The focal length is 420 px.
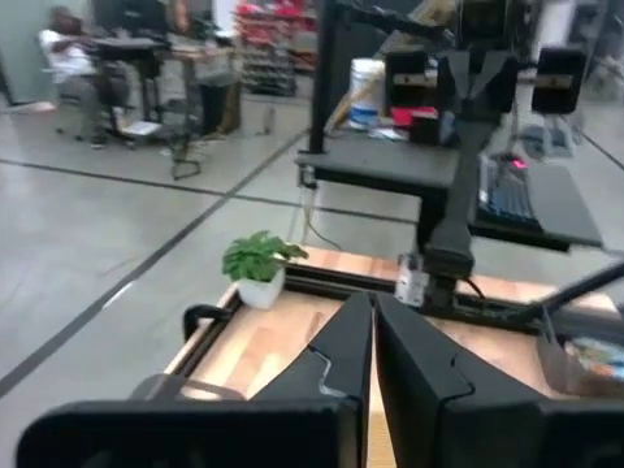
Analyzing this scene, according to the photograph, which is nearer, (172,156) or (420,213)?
(420,213)

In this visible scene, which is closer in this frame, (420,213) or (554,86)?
(554,86)

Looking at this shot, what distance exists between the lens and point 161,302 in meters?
2.135

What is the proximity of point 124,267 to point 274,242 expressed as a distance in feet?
6.287

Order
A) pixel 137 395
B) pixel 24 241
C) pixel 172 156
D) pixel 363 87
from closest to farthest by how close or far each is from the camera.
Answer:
pixel 137 395 < pixel 363 87 < pixel 24 241 < pixel 172 156

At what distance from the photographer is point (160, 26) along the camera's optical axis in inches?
157.60

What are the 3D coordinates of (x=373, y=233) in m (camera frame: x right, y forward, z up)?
(0.421, 2.842, 0.004)

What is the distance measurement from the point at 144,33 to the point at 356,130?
3501mm

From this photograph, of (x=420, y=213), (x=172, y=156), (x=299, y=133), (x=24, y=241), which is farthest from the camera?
(x=299, y=133)

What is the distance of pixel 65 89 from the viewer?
407.6 cm

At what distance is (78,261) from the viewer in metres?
2.449

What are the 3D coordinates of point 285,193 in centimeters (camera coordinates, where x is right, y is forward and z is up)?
(-20.9, 340.2, 32.8)

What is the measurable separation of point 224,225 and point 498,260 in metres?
1.766

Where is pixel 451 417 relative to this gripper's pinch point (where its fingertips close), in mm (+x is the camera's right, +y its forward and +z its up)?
(2, -55, -4)

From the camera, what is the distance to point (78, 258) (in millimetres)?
2476

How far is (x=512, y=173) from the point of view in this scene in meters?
1.228

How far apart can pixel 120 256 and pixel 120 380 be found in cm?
99.4

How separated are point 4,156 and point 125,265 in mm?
2387

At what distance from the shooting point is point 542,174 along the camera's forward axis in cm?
128.2

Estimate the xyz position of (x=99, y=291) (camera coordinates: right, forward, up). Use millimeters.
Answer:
(-1088, 2206, -297)

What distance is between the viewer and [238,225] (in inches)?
114.00

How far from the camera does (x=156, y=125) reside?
432.6cm

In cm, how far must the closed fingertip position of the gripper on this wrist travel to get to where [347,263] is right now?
82.6

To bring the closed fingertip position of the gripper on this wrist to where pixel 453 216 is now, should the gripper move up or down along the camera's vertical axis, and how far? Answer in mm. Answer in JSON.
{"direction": "up", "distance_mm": 52}

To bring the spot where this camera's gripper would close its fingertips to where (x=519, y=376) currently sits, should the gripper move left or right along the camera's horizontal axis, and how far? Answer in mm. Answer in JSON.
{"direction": "right", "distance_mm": 316}

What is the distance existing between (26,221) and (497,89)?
10.442 feet

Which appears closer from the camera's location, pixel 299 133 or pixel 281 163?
pixel 281 163
